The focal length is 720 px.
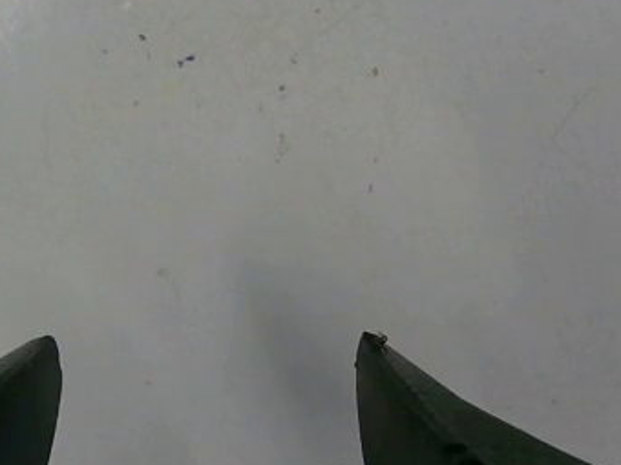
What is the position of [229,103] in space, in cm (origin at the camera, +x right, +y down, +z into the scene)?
(-2.8, -4.4, 24.5)

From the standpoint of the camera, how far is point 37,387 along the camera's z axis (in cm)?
12.6

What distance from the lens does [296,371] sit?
27.5 cm

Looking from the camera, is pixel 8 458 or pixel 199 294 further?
pixel 199 294

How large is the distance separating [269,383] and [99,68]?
0.431ft

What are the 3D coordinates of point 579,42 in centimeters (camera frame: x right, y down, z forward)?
(9.0, -6.4, 25.4)

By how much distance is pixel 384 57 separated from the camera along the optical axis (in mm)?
247

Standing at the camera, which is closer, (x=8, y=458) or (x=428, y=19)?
(x=8, y=458)

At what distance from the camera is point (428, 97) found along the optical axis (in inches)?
9.96

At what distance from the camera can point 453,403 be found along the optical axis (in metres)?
0.108

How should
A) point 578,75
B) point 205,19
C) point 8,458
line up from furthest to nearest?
point 578,75, point 205,19, point 8,458

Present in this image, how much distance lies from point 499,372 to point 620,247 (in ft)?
0.210

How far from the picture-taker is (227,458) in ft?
0.922

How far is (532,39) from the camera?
252 mm

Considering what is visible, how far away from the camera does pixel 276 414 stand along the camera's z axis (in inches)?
10.96

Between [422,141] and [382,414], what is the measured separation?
0.150 metres

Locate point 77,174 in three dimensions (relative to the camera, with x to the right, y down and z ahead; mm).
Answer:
(-81, -20, 244)

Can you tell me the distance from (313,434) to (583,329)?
0.111 m

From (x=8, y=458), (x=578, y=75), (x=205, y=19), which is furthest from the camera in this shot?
(x=578, y=75)

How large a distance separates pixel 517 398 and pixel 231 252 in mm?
128

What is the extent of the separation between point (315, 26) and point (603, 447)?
204 millimetres

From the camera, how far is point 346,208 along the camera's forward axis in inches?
10.23
